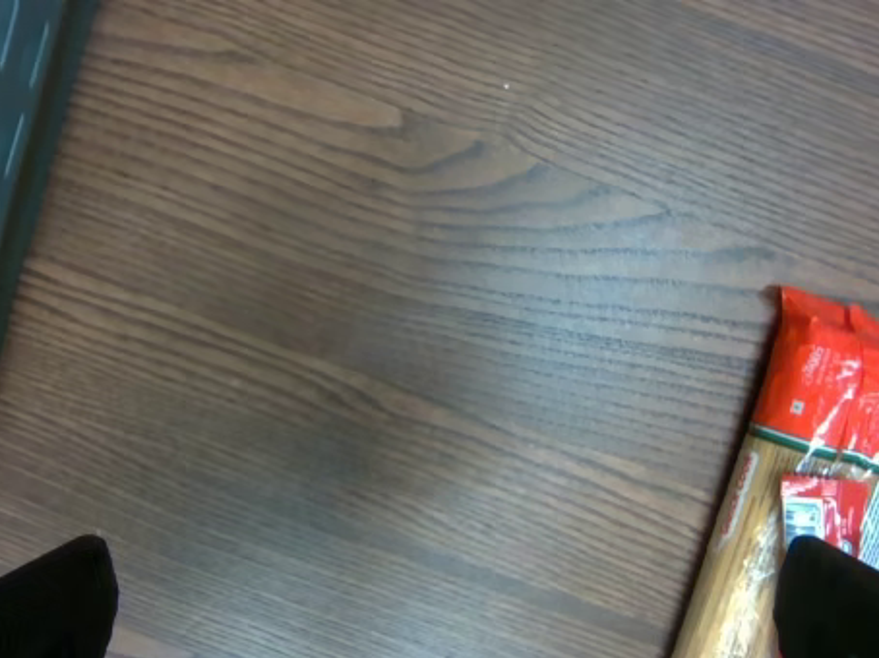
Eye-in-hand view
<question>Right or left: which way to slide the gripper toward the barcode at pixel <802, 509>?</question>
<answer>right</answer>
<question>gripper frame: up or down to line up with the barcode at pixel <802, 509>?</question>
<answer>down</answer>
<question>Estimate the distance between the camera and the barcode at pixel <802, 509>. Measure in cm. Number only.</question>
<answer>26.9</answer>
